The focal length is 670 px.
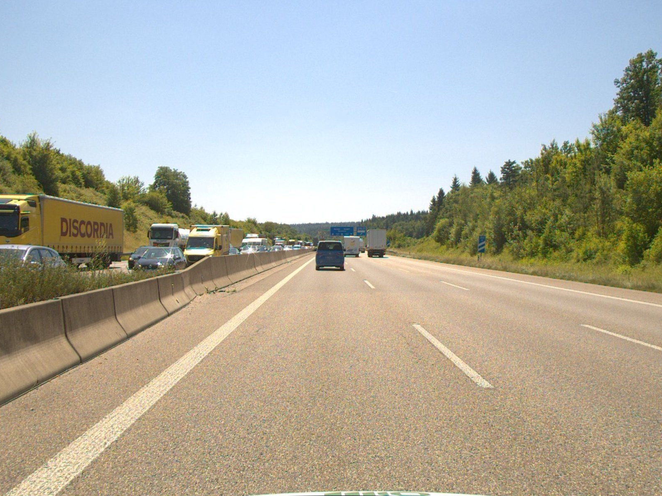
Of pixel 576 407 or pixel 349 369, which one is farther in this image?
pixel 349 369

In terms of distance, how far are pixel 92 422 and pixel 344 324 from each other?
7.59 metres

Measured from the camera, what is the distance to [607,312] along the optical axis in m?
15.7

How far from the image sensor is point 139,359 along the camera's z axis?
29.4 ft

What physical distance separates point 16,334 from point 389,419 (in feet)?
13.4

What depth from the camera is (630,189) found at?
3776cm

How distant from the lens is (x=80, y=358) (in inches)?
337

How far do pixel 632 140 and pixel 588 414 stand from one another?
51.6 meters

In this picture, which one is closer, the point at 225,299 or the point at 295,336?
the point at 295,336

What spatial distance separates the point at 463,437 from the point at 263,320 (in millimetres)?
8767

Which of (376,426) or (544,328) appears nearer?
(376,426)

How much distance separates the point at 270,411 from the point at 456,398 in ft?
6.21

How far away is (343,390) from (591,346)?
4961mm

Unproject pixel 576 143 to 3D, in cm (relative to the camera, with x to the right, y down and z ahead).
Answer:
(2191, -885, 5908)

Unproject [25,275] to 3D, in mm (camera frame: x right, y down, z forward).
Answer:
(-3833, 333, 8455)

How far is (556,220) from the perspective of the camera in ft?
167

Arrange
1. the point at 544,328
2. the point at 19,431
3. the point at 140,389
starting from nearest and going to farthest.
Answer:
the point at 19,431
the point at 140,389
the point at 544,328

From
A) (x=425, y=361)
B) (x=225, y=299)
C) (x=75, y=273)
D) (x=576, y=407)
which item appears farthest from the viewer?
(x=225, y=299)

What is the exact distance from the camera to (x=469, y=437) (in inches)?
211

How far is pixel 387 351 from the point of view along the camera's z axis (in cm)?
967

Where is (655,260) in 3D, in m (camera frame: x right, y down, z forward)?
(16.32, 0.58, 33.38)

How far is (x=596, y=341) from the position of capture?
1090cm

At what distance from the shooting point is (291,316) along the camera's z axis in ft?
46.9
